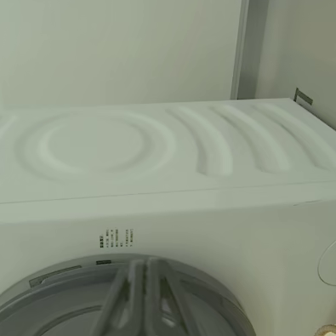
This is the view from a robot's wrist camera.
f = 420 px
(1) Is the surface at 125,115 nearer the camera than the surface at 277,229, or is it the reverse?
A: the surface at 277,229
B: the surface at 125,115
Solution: A
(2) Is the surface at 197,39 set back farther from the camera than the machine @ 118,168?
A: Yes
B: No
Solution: A
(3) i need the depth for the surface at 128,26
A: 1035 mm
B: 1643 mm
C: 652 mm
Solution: A
